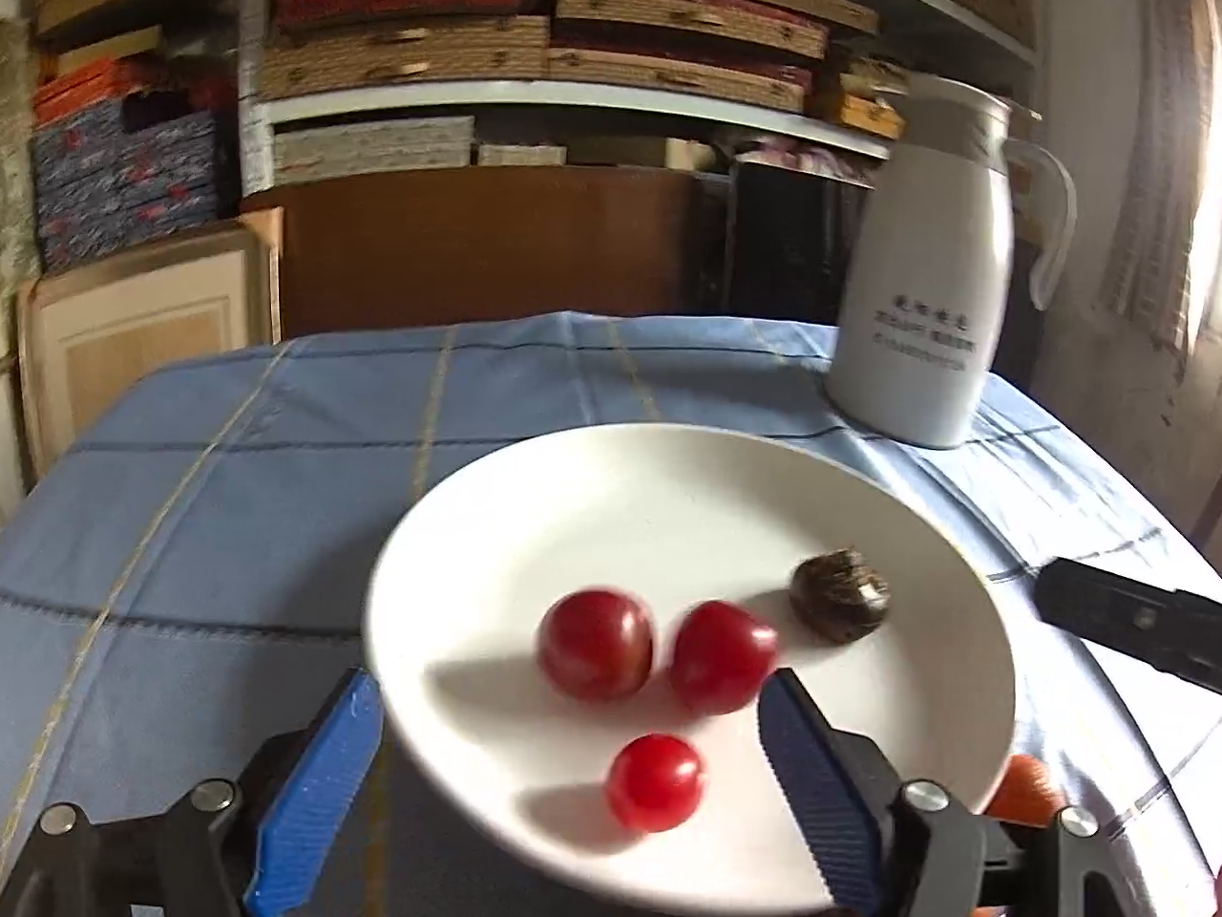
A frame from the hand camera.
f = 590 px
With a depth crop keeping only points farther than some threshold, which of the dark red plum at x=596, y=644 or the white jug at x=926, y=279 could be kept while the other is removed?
the white jug
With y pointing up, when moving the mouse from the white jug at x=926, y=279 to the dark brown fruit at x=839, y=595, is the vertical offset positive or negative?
negative
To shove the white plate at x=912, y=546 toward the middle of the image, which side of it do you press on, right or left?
right
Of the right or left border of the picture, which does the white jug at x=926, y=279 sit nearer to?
right
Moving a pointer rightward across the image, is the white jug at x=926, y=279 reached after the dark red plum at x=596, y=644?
yes
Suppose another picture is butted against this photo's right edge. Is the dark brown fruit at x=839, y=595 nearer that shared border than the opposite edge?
yes
